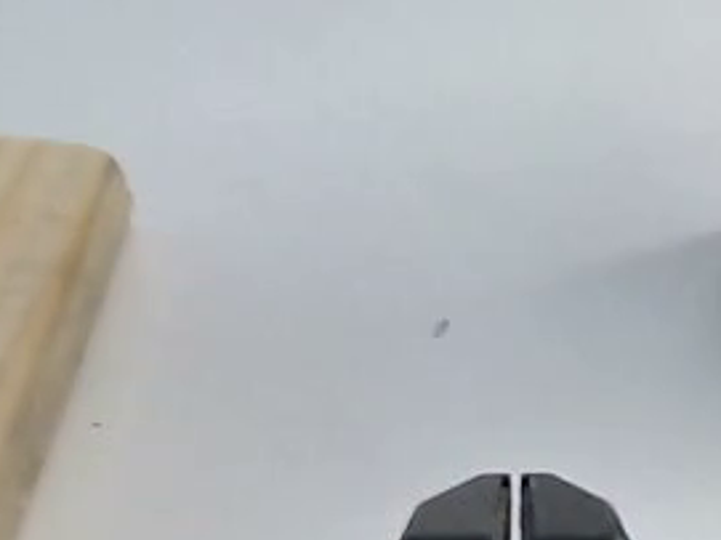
pixel (251, 387) z-depth (centimetres) = 15
pixel (387, 301) observed depth (centimetres) = 17
pixel (19, 381) distance from lens (centimetres) = 13
range pixel (387, 301) to pixel (192, 445) (centimetres) = 5
pixel (192, 445) camera range (centimetres) = 15
camera depth of pixel (286, 461) (centimetres) = 14
lens-to-pixel (267, 525) distance (centimetres) = 14
